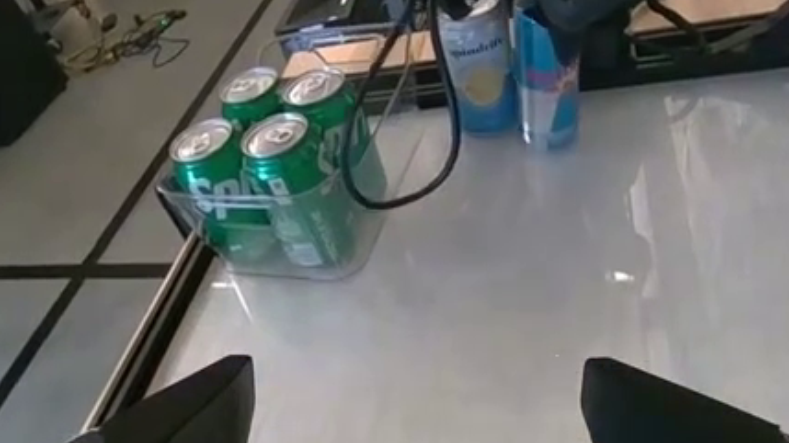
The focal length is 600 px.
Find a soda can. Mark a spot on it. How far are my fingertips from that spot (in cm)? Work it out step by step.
Where the fingertips would meet: pixel (428, 385), depth ≈ 11.0 cm
Soda can: pixel (473, 37), depth ≈ 52.1 cm
Forward = object depth − fingertip depth = 52.1 − 11.0 = 41.1 cm
Right of the fingertips ≈ 7.8 cm
Down from the fingertips ≈ -23.3 cm
Straight-line distance = √(forward² + right² + down²) = √(41.1² + 7.8² + (-23.3)²) = 47.9 cm
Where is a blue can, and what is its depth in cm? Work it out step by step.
Position in the image: (547, 67)
Opposite edges: (515, 69), (578, 67)
Size in the image = √((578 − 515)² + (69 − 67)²) = 63 px
Actual size ≈ 5.3 cm
Distance = focal length × actual size ÷ size in the image = 600 × 5.3 ÷ 63 = 50.5 cm
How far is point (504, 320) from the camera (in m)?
0.441
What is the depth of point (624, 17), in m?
0.551
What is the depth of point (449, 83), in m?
0.550
